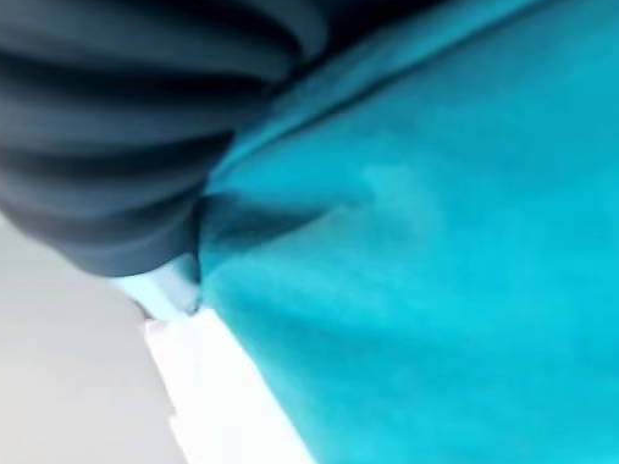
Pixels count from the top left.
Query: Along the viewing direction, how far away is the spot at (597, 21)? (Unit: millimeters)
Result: 69 mm, roughly.
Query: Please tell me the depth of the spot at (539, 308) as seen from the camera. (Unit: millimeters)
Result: Approximately 98 mm.
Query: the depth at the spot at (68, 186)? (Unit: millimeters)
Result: Somewhere near 72 mm.
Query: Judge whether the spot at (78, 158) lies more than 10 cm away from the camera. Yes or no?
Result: No
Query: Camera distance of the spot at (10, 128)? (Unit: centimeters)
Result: Roughly 6.4 cm.
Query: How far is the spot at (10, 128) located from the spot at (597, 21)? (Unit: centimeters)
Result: Close to 9.9 cm.
